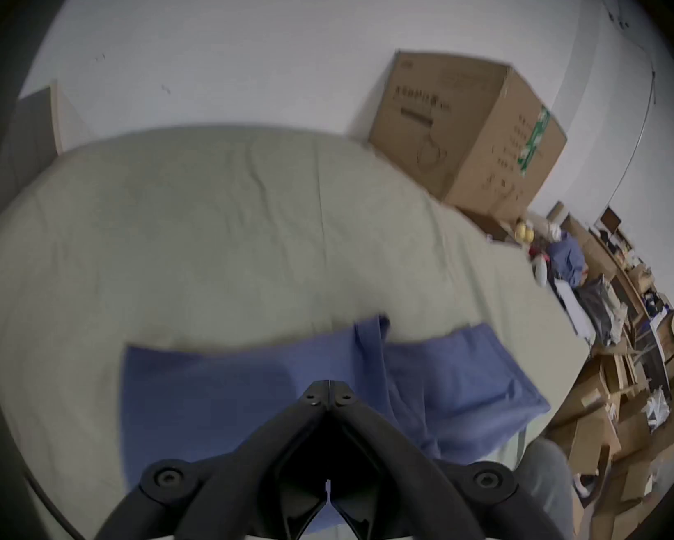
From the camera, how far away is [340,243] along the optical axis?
361 mm

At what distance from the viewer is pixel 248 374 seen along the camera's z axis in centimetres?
18.0

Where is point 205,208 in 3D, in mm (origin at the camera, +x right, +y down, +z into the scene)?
(-217, -105, 338)

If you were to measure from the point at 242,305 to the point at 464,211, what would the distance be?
2.381 ft

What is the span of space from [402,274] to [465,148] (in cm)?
49.2

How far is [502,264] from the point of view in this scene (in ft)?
1.662

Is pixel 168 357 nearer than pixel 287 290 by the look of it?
Yes

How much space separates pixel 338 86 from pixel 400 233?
82.3 cm

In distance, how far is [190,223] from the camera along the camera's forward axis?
304 mm

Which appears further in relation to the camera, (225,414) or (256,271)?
(256,271)

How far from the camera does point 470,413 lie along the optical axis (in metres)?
0.203

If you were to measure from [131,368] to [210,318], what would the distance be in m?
0.099

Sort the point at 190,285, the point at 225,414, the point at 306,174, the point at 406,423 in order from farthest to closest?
the point at 306,174 → the point at 190,285 → the point at 406,423 → the point at 225,414

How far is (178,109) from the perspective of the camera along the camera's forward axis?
2.125 ft

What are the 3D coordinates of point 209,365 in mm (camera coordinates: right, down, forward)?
(-114, 84, 175)

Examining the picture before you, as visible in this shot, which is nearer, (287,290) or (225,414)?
(225,414)

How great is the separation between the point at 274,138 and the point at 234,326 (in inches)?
27.76

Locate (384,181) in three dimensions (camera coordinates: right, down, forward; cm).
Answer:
(13.9, -25.8, 63.8)

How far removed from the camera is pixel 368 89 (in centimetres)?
85.5

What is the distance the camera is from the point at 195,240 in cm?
28.2

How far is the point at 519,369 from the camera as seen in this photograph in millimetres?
263

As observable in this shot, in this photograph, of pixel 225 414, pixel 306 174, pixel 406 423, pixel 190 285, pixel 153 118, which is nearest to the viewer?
pixel 225 414

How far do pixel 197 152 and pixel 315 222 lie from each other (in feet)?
1.399
